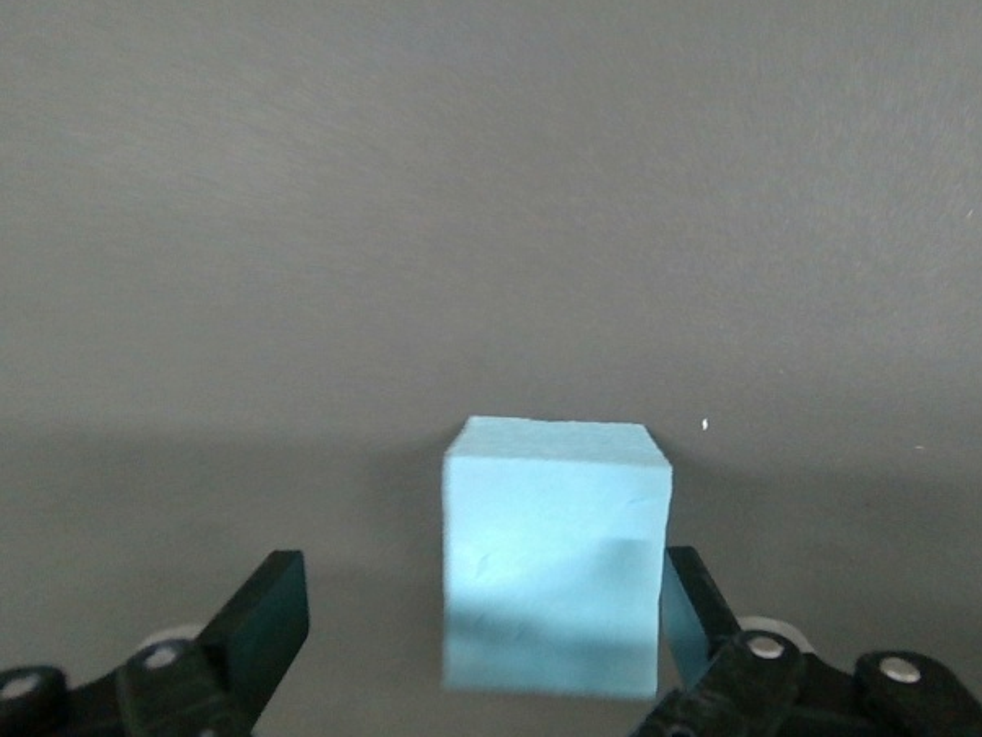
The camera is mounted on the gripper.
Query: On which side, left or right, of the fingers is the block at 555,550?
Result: right
